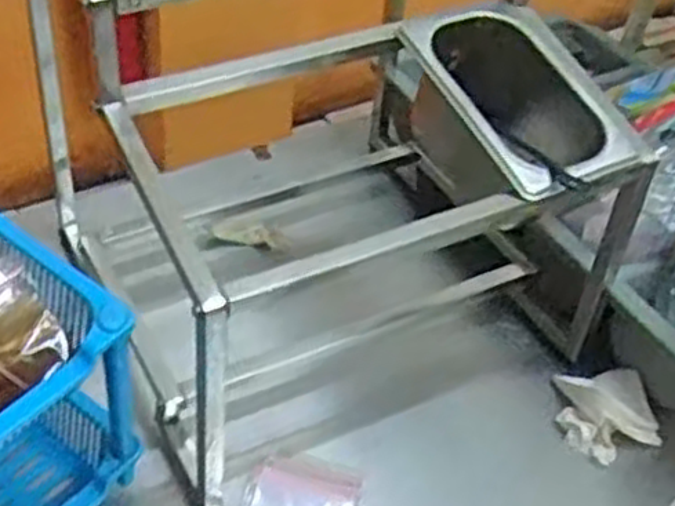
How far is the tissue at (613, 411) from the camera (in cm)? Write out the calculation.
Edge pixels: (555, 422), (658, 423)
Real span ~ 8.6 cm
Span in the image = sqrt((658 - 555)**2 + (423 - 422)**2) = 103 px
Focal length ~ 980 px
Depth = focal length * real span / span in the image = 980 * 8.6 / 103 = 81.8 cm
